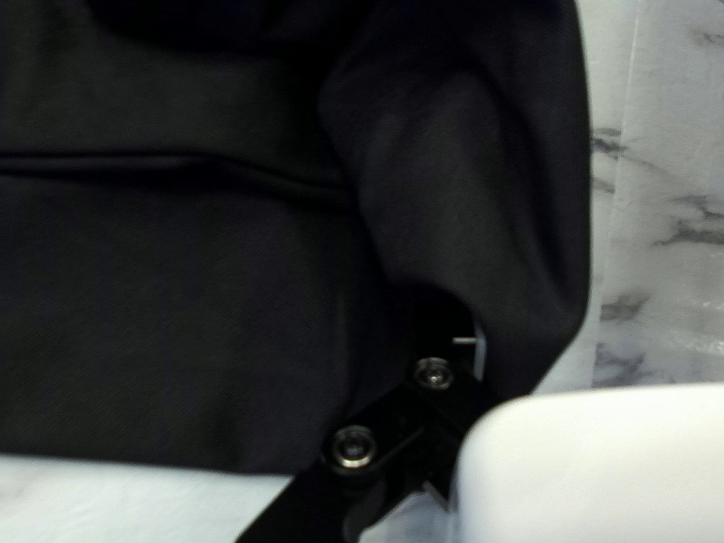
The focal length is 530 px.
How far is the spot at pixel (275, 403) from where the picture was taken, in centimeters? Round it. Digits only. 17
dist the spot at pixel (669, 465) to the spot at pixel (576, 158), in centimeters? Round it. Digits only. 10
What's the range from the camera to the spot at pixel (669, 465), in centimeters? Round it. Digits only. 6
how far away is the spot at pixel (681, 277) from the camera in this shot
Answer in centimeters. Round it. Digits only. 26
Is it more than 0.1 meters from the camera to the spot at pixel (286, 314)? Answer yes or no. Yes
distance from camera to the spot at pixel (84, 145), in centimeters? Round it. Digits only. 14
